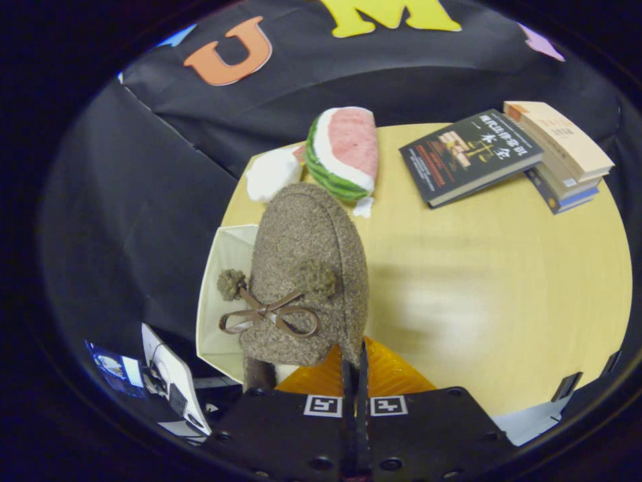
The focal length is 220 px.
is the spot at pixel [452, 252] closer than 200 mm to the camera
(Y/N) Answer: N.
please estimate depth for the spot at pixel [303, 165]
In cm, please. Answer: I'd estimate 53 cm.
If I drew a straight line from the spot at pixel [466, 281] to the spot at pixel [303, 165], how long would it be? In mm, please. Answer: It's about 479 mm.
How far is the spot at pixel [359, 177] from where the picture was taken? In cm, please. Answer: Its depth is about 37 cm.
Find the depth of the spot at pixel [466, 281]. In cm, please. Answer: It's 29 cm away.
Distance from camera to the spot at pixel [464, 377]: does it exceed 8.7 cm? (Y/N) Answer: Y.
